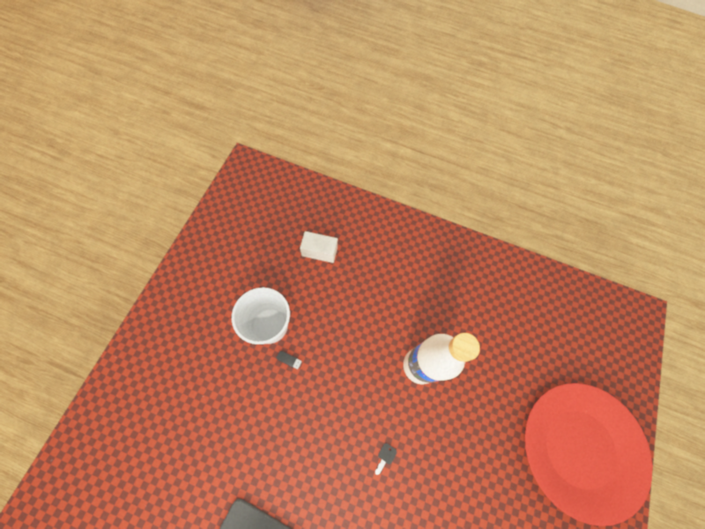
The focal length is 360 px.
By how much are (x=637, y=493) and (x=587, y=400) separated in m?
0.139

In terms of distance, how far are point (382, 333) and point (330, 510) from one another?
0.278 m

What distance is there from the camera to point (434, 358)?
0.466 meters

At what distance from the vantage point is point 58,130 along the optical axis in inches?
66.80

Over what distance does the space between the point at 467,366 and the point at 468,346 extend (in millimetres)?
244

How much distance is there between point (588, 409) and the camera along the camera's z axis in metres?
0.604

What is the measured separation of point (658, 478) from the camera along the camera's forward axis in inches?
50.91

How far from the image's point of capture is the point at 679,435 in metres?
1.345

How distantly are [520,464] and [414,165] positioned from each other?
138.0 centimetres

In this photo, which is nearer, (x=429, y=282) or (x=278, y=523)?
(x=278, y=523)

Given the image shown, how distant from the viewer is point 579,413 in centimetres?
60.4

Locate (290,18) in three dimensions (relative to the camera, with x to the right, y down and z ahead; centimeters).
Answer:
(-34.4, -135.9, 201.9)

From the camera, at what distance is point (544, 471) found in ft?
1.849

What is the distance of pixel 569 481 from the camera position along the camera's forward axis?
56.8 centimetres

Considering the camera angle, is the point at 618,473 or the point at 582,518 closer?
the point at 582,518

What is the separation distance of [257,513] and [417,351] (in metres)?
0.332

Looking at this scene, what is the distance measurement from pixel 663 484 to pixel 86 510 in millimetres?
1716

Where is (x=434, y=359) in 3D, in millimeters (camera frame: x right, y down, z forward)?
(105, 121, 466)

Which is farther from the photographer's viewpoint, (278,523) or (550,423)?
(550,423)

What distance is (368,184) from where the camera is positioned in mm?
1666

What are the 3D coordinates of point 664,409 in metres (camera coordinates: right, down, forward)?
(1.176, 0.547, 1.376)
